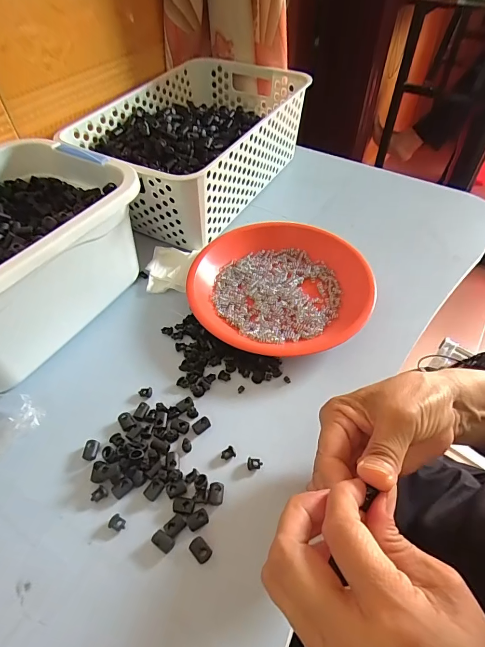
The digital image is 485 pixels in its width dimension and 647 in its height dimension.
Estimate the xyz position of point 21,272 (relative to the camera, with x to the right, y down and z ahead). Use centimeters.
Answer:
(-16.5, -3.8, 27.7)

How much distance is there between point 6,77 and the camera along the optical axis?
390 mm

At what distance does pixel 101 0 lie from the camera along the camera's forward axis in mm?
443

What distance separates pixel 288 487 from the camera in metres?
0.29

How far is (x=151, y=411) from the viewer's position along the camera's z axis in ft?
1.06

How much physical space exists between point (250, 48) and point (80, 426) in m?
0.56

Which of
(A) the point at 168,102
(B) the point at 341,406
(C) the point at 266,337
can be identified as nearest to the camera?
(B) the point at 341,406

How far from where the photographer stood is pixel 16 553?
0.839 ft

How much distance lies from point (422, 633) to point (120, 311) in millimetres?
360

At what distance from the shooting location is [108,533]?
26.4 centimetres

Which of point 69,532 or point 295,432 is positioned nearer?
point 69,532

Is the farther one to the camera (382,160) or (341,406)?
(382,160)

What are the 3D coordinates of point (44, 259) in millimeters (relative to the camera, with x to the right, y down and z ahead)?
(-155, -50, 290)

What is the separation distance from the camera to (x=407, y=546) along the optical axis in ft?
0.63

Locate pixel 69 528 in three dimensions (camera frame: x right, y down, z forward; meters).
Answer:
(-0.125, 0.148, 0.267)

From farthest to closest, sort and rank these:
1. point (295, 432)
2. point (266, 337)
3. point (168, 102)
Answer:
point (168, 102) > point (266, 337) > point (295, 432)

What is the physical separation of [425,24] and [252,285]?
1.37 metres

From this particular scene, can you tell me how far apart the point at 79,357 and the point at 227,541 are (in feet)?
0.70

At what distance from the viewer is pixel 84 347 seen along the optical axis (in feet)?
1.21

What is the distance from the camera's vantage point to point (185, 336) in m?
0.38

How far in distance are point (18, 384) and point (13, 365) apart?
0.061 feet

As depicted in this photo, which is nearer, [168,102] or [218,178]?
[218,178]

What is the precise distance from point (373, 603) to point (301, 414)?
17.6cm
